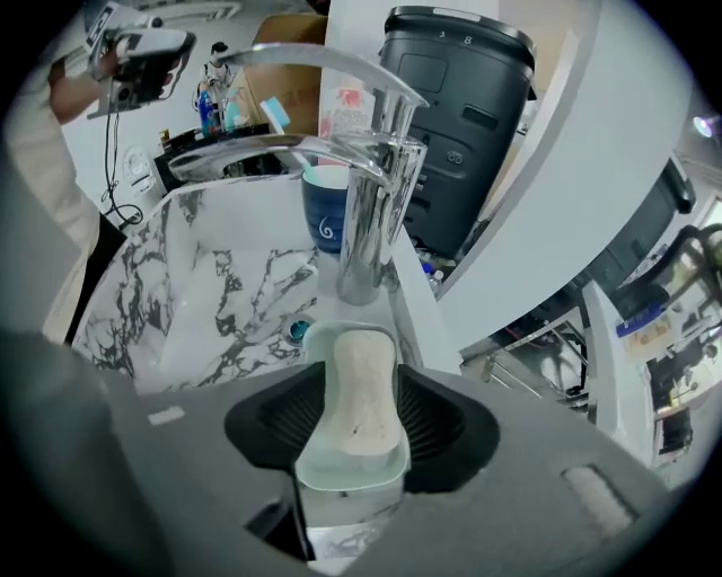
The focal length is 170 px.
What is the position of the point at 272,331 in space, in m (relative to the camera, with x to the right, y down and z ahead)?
(-0.154, 0.082, 0.269)

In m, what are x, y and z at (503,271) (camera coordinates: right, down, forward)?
(0.335, -0.031, 0.333)

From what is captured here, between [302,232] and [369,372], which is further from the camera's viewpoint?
[302,232]

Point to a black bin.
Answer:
(463, 125)

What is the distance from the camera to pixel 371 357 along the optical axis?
0.10 metres

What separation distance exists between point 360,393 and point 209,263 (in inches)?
17.21

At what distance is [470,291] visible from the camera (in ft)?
1.39

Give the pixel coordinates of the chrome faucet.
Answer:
(371, 215)

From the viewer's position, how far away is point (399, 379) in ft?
0.29

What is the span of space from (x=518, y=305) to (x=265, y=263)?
62.8cm

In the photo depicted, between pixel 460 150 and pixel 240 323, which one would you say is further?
pixel 460 150

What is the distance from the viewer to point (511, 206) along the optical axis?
268 mm

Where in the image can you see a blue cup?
(325, 215)

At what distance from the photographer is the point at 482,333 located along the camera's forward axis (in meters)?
0.48

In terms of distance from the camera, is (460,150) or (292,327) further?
(460,150)

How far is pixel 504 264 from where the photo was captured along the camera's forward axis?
323 millimetres

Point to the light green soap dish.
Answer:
(348,479)

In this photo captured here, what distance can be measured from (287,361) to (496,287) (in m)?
0.49

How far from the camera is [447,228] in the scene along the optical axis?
649mm

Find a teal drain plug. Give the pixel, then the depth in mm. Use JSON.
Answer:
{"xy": [299, 330], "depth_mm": 280}

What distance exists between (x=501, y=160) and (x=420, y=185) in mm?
314

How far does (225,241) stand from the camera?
326mm
